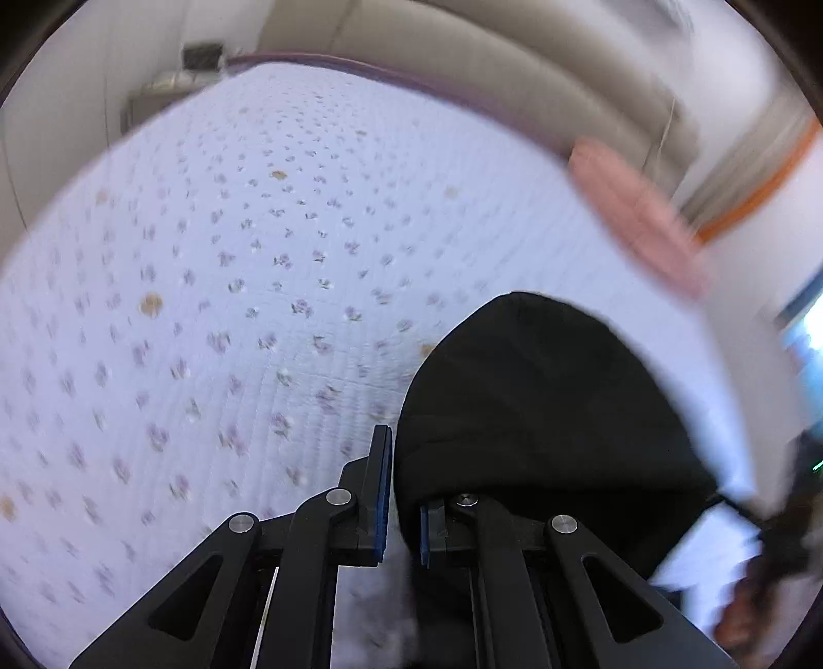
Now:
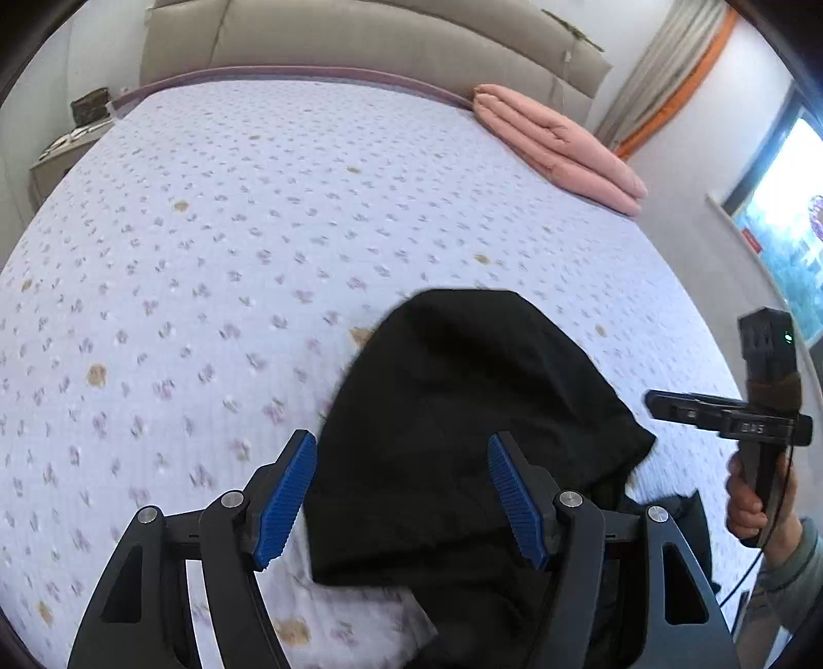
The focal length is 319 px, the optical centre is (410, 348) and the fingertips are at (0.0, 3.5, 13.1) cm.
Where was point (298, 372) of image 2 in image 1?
[359, 367]
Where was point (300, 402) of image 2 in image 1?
[355, 396]
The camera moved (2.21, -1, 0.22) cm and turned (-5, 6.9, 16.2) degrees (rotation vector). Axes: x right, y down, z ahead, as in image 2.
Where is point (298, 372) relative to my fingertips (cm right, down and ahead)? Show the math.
Match in image 1: (359, 367)
Lens distortion: too large to triangulate
Depth by eye ≈ 23.6 cm
Right of the camera ≈ -8.7 cm
Down from the camera ≈ 1.9 cm
Offset = (right, down, depth) − fingertips = (-8.7, 1.9, 23.6) − (0.0, 3.5, 13.1) = (-8.7, -1.6, 10.5) cm
If I closed now, would that point be between the fingertips? no
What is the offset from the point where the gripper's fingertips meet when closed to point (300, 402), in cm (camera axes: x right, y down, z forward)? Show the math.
Match in image 1: (355, 396)
Lens distortion: too large to triangulate
Depth by eye ≈ 22.4 cm
Right of the camera ≈ -8.1 cm
Down from the camera ≈ 4.0 cm
Offset = (right, down, depth) − fingertips = (-8.1, 4.0, 22.4) − (0.0, 3.5, 13.1) = (-8.1, 0.5, 9.3) cm
If I closed now, would that point be between the fingertips? no
